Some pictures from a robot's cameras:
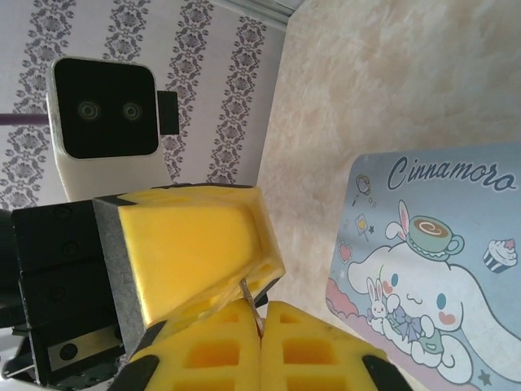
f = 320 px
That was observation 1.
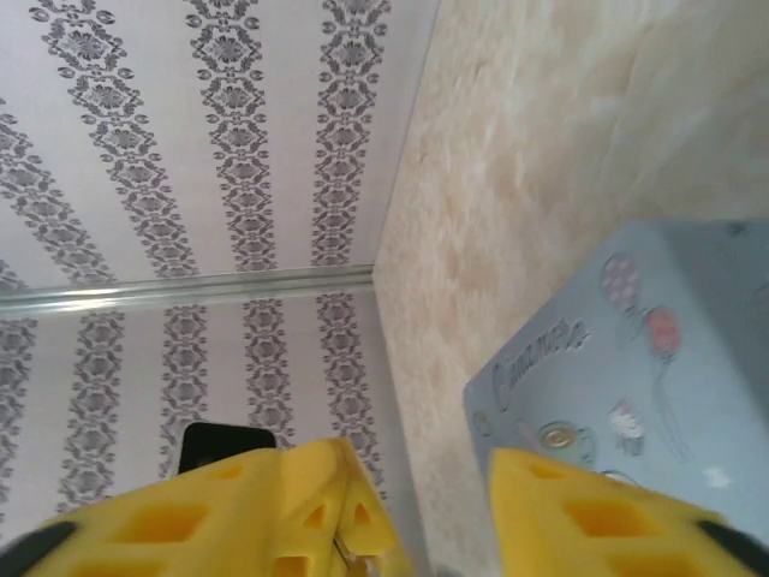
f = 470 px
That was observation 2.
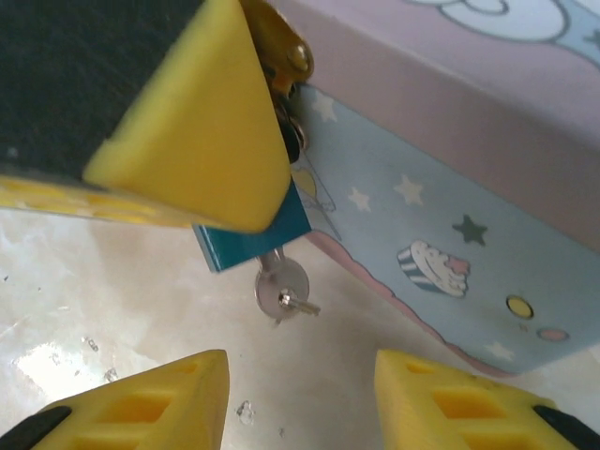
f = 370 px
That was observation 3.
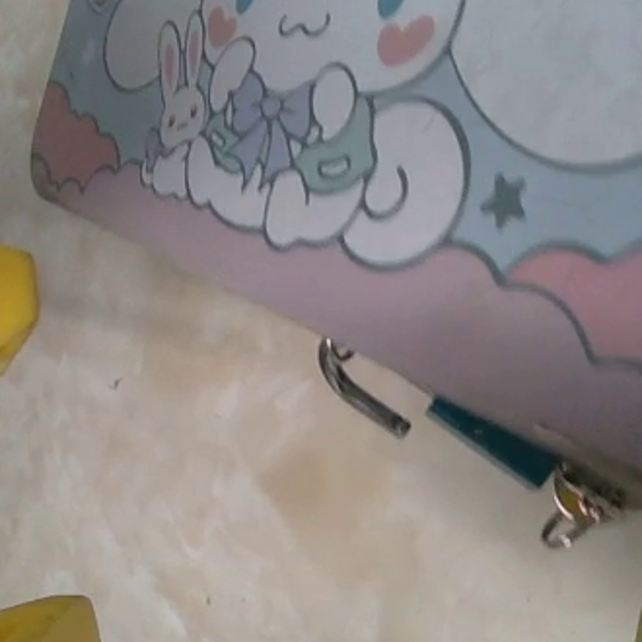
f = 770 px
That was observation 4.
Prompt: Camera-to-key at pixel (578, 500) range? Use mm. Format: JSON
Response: {"result_mm": 151}

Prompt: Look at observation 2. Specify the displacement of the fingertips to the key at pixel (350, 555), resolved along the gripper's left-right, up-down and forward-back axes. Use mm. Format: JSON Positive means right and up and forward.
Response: {"right_mm": -9, "up_mm": -39, "forward_mm": 9}

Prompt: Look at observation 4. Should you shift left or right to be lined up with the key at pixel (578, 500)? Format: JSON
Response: {"result": "right"}

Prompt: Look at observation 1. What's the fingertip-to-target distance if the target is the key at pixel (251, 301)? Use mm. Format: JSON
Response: {"result_mm": 9}

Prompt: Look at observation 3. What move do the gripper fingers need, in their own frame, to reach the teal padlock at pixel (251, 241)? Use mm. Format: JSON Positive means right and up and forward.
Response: {"right_mm": -11, "up_mm": 36, "forward_mm": 2}

